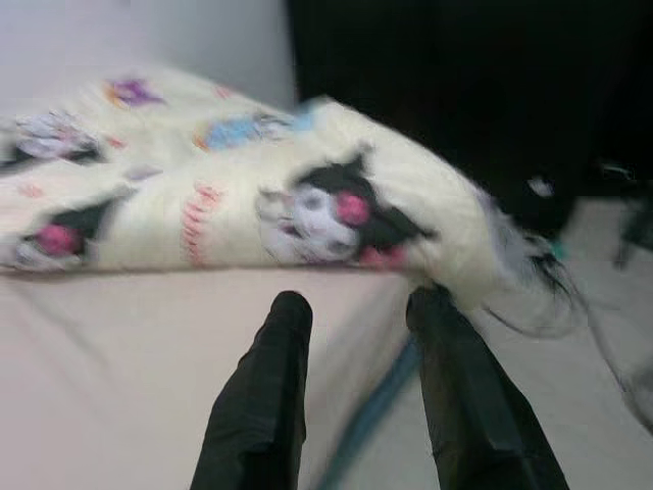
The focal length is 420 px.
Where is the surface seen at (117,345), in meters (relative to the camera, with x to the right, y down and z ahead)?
(-0.272, 0.130, 0.538)

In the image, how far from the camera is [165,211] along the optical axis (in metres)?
0.581

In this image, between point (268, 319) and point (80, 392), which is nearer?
point (268, 319)

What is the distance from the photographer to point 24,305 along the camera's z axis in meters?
0.597

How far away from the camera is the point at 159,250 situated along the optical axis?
595 millimetres

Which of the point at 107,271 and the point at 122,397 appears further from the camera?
the point at 107,271

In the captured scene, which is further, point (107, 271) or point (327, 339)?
point (107, 271)

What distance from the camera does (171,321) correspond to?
55.8cm

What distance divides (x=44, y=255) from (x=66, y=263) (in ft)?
0.096

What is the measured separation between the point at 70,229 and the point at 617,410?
1059 millimetres

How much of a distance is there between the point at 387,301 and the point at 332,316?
0.092 m

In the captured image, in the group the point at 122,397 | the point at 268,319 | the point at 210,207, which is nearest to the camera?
the point at 268,319

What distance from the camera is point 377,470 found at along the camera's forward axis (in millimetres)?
821

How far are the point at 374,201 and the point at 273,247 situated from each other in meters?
0.151

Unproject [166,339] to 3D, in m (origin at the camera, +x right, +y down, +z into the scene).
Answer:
(-0.209, 0.122, 0.539)

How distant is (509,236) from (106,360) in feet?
1.848

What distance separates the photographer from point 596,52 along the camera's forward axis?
2.889 feet

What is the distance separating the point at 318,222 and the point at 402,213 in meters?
0.110

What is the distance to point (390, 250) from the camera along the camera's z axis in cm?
56.5

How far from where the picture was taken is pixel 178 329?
54.8cm

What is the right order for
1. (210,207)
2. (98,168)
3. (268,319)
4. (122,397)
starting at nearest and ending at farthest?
(268,319), (122,397), (210,207), (98,168)

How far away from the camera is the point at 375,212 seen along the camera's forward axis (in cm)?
55.1

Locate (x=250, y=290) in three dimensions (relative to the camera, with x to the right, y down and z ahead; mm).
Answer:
(-110, 64, 584)
